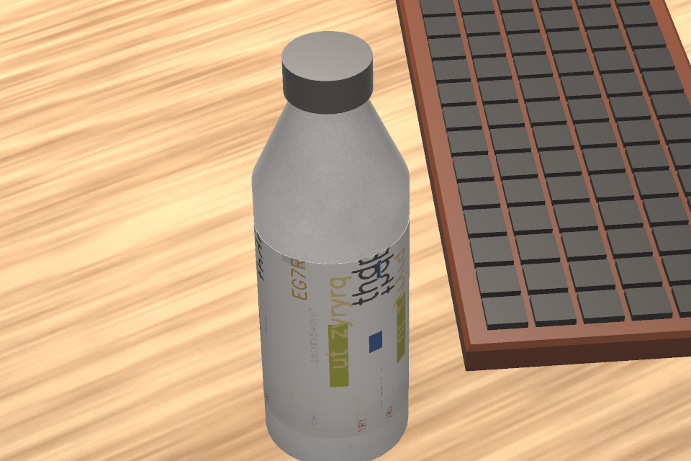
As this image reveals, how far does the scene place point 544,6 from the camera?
91.8cm

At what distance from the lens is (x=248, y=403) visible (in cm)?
72.7

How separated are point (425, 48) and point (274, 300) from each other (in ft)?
0.875

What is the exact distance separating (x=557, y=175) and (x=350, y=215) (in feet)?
0.673

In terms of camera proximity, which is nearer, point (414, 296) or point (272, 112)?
point (414, 296)

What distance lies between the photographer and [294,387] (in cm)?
68.0

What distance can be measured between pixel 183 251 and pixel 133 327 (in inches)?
2.01

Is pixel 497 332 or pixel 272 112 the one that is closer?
pixel 497 332

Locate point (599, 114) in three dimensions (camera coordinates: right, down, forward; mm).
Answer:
(114, -52, 846)

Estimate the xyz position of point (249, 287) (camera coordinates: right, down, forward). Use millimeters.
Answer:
(-40, 23, 782)

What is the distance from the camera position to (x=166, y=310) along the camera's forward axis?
2.531ft

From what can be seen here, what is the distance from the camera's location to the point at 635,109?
84.8 centimetres

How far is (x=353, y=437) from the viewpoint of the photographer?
69.1 cm

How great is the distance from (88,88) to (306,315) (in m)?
0.284

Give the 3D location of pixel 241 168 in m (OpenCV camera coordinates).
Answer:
(-0.047, -0.028, 0.847)

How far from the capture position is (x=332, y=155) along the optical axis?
24.54 inches

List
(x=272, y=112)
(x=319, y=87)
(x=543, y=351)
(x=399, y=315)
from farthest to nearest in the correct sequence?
(x=272, y=112)
(x=543, y=351)
(x=399, y=315)
(x=319, y=87)

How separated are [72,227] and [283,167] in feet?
0.688

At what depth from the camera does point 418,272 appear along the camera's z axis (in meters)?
0.788

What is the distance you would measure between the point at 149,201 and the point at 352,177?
0.221 m

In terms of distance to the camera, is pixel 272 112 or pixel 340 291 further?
pixel 272 112

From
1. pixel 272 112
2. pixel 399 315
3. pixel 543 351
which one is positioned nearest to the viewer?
pixel 399 315

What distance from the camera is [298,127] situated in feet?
2.049
